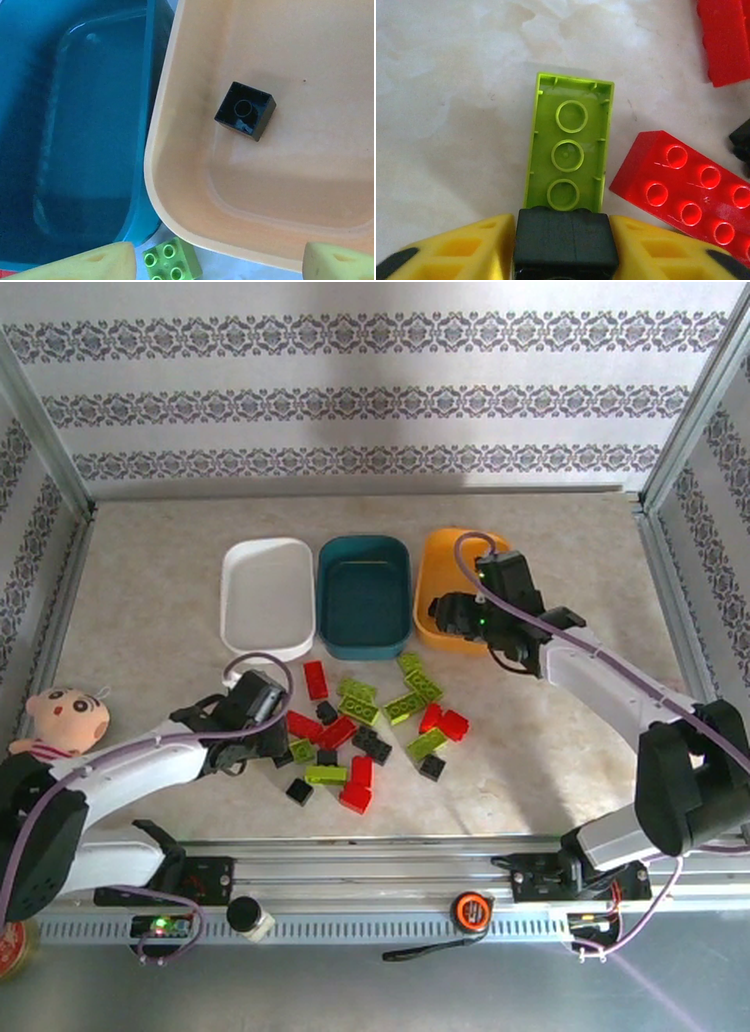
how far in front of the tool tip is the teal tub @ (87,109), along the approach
20.7cm
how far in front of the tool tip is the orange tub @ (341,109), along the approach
13.4cm
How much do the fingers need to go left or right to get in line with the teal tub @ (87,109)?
12.5cm to the left
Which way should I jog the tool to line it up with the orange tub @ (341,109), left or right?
right
